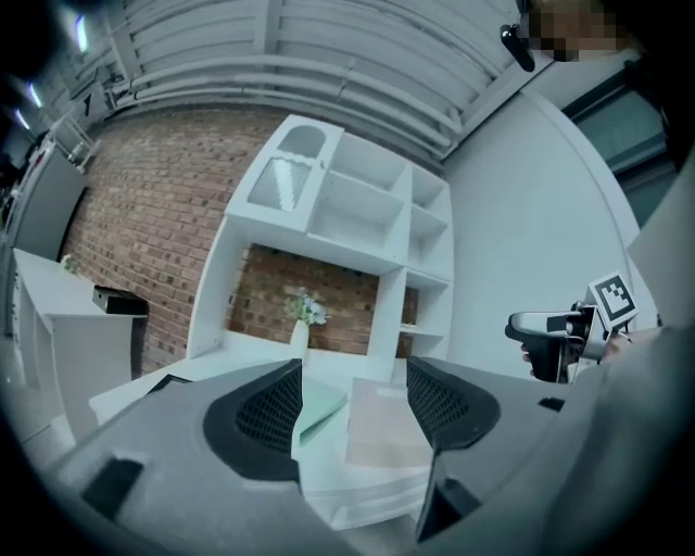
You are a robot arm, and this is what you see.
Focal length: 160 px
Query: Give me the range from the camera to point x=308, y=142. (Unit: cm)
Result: 61.6
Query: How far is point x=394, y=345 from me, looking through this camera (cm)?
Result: 57.7
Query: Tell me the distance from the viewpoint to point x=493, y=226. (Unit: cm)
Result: 81.6
